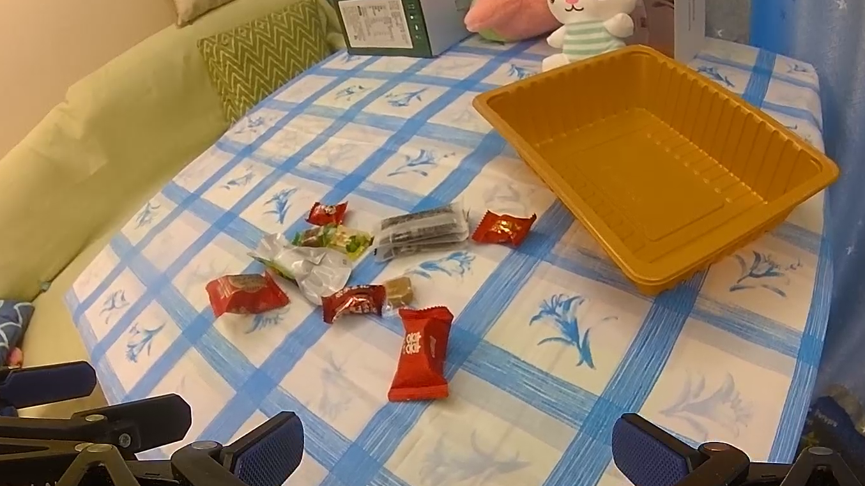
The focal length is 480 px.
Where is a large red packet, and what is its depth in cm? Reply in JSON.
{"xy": [425, 340], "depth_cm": 31.3}
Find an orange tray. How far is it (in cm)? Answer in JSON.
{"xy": [669, 167], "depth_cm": 40.6}
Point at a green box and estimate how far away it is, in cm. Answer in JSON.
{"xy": [411, 9], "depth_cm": 62.3}
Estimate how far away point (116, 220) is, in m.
1.283
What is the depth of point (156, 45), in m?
1.155
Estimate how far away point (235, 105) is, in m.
1.290
